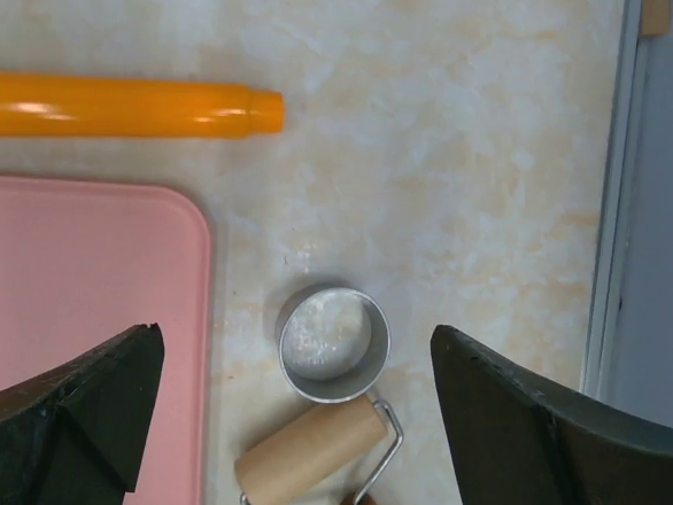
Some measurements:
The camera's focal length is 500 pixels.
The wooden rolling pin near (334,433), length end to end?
Probably 9.3 cm.

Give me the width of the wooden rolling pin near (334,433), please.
The wooden rolling pin near (334,433): about 3.9 cm.

